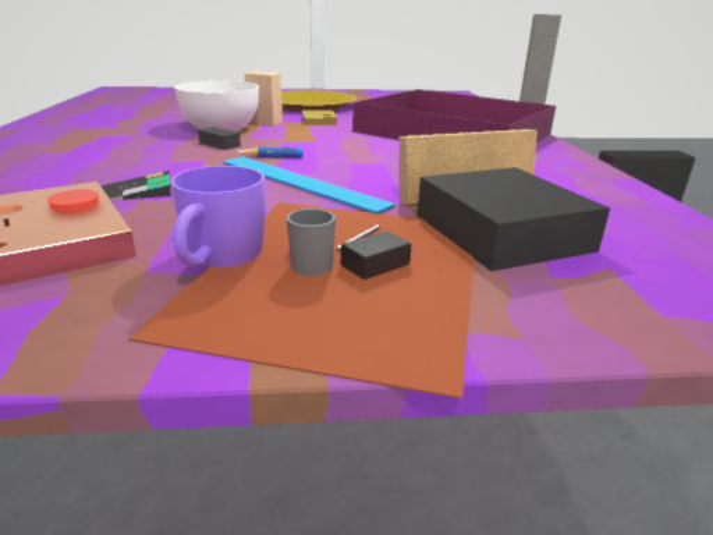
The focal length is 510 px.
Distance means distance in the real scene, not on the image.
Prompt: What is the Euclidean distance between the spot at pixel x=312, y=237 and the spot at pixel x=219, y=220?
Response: Approximately 7.9 cm.

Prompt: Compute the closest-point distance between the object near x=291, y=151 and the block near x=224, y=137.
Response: Approximately 4.5 cm.

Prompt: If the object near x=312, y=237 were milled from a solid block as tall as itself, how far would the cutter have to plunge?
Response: Approximately 4.0 cm.

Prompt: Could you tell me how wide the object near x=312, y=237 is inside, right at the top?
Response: Approximately 3.6 cm.

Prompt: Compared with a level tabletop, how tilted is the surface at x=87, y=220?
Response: Approximately 0 deg.

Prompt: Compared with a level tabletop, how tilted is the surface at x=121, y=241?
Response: Approximately 90 deg.

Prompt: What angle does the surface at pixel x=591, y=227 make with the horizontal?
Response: Approximately 90 deg.

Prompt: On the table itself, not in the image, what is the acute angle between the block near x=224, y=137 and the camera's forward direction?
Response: Approximately 54 deg.

